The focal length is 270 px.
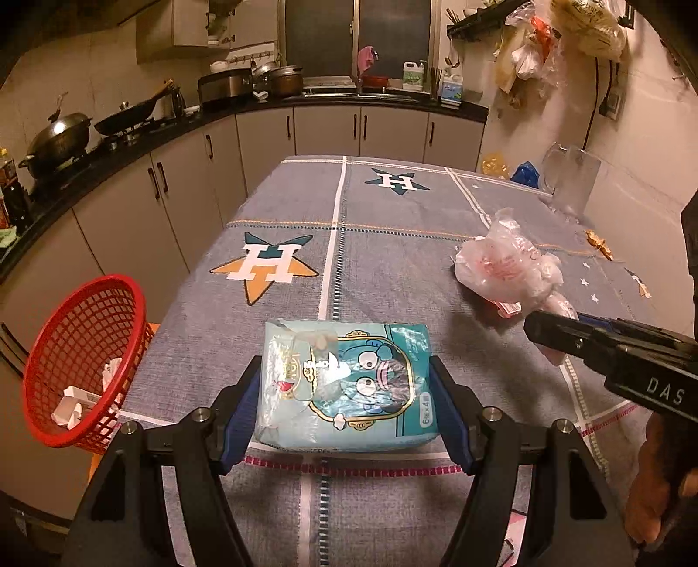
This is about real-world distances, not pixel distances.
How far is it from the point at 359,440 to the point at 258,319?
0.437ft

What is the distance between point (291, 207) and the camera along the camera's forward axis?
326 millimetres

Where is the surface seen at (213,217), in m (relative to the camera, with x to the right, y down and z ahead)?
(-0.686, -0.375, 1.232)

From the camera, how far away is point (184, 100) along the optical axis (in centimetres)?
114.3

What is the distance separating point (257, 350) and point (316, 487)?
100 mm

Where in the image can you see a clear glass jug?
(569, 183)

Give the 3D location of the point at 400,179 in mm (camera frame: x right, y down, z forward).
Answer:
(90, -186, 417)

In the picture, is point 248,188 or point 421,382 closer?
point 421,382

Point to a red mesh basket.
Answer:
(83, 357)

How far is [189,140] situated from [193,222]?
379mm

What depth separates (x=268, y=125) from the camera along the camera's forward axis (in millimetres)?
1255

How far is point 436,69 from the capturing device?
4.188ft

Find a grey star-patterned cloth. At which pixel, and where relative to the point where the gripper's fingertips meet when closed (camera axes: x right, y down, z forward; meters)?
(392, 244), offset (0.049, -0.082, 0.144)

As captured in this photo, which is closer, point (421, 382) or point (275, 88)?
point (421, 382)

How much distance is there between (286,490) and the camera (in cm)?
11.1

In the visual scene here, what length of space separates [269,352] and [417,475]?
106mm

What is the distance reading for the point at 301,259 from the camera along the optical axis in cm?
24.9

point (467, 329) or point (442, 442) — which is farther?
point (467, 329)

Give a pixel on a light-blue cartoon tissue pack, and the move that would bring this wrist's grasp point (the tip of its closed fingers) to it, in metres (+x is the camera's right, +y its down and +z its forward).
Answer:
(344, 384), offset (-0.001, 0.001, -0.033)

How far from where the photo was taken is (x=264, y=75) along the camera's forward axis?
1.297 metres

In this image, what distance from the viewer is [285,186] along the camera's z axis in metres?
0.374
